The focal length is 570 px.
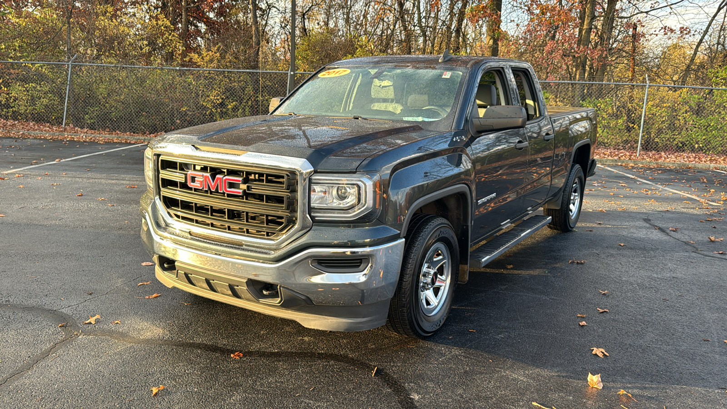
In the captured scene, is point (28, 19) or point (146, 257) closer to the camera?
point (146, 257)

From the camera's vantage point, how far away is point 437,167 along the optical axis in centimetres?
384

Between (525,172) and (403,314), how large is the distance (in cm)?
231

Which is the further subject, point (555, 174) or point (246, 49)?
point (246, 49)

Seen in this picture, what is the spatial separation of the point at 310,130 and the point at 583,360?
7.89 feet

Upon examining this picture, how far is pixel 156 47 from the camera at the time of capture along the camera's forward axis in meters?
21.2

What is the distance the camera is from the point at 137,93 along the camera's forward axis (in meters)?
16.5

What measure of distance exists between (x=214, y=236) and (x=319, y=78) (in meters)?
2.48

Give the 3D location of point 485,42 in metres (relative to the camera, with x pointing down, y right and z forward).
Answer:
(-5.88, 4.40, 20.59)

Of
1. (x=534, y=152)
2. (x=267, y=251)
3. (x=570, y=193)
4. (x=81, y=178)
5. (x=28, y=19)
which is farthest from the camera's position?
(x=28, y=19)

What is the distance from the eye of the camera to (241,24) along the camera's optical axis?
80.7 ft

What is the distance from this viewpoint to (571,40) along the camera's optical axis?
2039 cm

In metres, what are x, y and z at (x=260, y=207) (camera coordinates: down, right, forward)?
(0.02, -0.61, 3.38)

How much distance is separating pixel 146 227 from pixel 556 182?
449 centimetres

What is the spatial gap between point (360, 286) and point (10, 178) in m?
8.60

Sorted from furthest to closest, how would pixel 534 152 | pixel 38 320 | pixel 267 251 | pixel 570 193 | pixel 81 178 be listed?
pixel 81 178 > pixel 570 193 > pixel 534 152 > pixel 38 320 > pixel 267 251

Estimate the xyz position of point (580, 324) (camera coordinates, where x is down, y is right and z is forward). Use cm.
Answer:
(92, 166, 436)

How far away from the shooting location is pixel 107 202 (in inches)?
316

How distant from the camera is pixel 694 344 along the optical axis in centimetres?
404

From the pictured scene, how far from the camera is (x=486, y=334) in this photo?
413cm

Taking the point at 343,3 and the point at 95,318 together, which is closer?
the point at 95,318

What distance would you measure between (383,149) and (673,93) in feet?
50.4

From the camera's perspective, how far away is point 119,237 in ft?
20.7
